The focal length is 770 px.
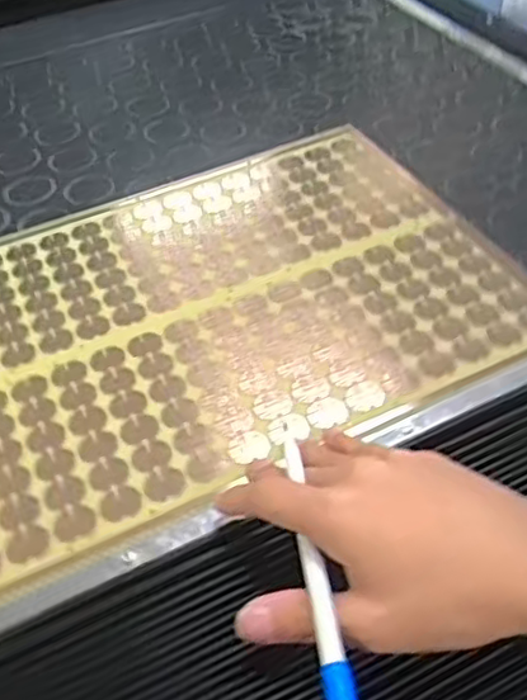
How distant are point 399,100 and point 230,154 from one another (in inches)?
6.57

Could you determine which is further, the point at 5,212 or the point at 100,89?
the point at 100,89

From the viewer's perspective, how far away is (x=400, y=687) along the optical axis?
347mm

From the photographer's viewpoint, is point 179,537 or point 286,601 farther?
point 179,537

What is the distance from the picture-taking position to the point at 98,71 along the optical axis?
785mm

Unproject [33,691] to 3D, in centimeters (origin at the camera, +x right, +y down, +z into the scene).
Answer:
(-10.5, 15.6, 36.1)

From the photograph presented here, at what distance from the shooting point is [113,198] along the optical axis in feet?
2.07

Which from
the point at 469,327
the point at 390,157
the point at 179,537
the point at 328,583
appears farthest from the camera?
the point at 390,157

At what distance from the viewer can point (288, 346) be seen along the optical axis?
49.4 cm

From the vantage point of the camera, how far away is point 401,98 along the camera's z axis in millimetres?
697

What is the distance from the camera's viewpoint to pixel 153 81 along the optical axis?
0.77 metres

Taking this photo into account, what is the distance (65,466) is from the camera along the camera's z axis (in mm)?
447

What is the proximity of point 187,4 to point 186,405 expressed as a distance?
2.022 feet

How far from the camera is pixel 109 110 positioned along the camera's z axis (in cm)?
72.9

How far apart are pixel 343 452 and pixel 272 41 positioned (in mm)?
556

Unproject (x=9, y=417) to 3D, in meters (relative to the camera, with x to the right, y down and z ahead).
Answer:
(-0.154, 0.041, 0.476)

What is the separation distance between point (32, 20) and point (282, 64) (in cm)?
35.1

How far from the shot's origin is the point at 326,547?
337 mm

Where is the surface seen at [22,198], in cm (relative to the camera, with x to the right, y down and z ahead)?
(-19.9, -12.6, 64.0)

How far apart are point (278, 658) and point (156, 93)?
0.56 metres

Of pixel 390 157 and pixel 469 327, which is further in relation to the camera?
pixel 390 157

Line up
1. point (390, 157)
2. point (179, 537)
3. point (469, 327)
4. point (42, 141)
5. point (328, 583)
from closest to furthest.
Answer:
point (328, 583) < point (179, 537) < point (469, 327) < point (390, 157) < point (42, 141)

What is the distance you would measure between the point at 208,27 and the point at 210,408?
54.4cm
